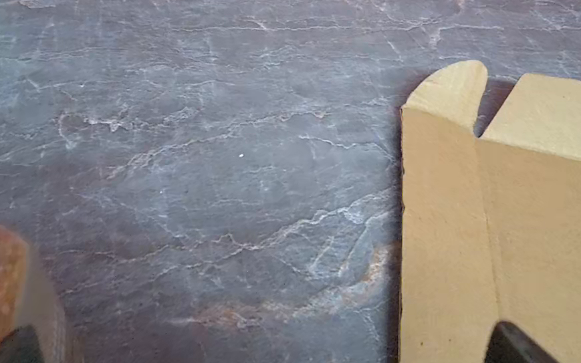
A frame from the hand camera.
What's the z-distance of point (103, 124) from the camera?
26.0 centimeters
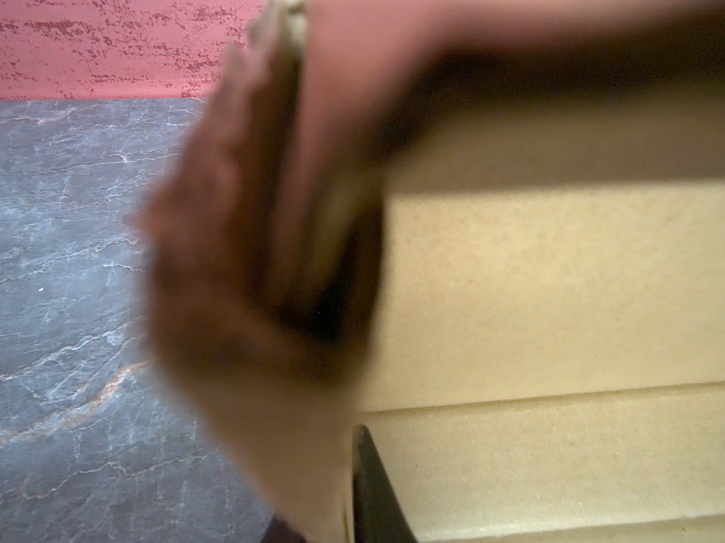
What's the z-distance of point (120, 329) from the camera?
17.5 centimeters
